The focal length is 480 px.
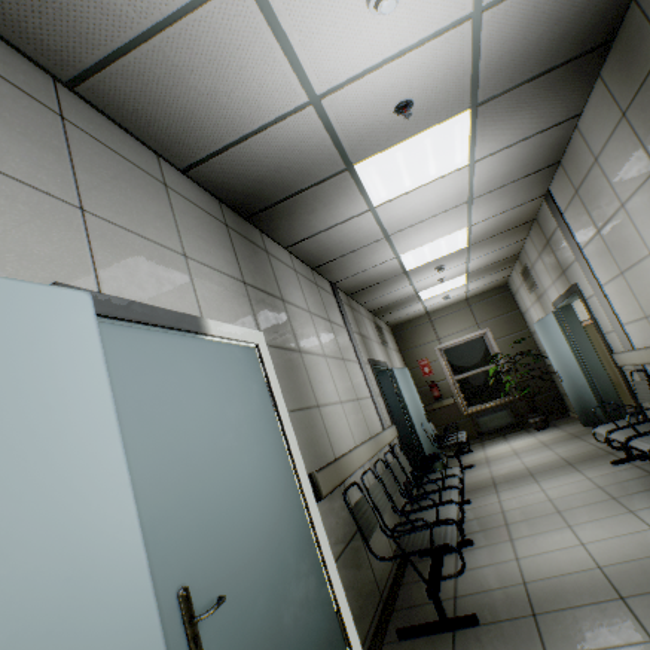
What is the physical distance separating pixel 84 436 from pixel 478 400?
11.7 metres

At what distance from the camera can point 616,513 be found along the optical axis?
4.46 metres

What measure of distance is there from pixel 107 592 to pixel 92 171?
1.74 metres

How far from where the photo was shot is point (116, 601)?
45.3 inches

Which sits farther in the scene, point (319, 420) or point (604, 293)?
point (604, 293)

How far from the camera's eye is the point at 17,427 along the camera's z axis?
3.48 ft

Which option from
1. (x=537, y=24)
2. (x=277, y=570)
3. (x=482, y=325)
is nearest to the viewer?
(x=277, y=570)

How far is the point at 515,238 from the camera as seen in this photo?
799 centimetres

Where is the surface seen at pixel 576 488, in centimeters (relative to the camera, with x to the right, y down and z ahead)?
(270, 176, 560)

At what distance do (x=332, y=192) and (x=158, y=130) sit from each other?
1.83m

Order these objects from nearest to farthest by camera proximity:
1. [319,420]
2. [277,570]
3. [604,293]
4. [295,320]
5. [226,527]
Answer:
[226,527] → [277,570] → [319,420] → [295,320] → [604,293]

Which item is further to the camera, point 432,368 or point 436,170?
point 432,368

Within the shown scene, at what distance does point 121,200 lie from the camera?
2.23 metres

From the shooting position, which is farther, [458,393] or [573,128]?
[458,393]

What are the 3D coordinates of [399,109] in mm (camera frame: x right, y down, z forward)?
(501, -1502, 3270)

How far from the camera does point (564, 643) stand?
2792 millimetres

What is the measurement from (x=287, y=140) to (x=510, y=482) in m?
5.67

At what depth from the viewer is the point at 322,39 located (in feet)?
7.88

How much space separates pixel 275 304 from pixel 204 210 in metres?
1.08

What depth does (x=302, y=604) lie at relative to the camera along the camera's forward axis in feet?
8.18

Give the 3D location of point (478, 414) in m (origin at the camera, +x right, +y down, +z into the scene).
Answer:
(3.56, 2.07, 11.87)

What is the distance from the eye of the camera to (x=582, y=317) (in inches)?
454

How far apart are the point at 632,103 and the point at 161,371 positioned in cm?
377
